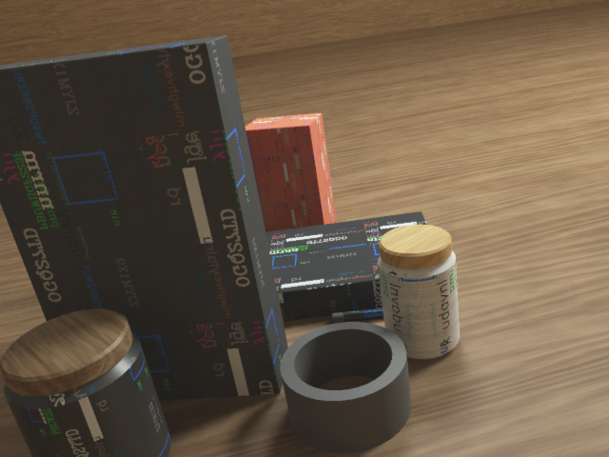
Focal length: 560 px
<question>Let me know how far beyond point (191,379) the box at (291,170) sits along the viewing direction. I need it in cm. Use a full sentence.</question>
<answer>How much farther the box at (291,170) is than point (191,379) from the camera: 23.7 centimetres.</answer>
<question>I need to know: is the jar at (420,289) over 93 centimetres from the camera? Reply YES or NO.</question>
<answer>NO</answer>
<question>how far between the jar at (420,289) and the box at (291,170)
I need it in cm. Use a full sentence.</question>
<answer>The direct distance between the jar at (420,289) and the box at (291,170) works out to 31.3 centimetres.</answer>
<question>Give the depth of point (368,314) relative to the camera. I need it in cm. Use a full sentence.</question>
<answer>The depth of point (368,314) is 55.2 centimetres.</answer>
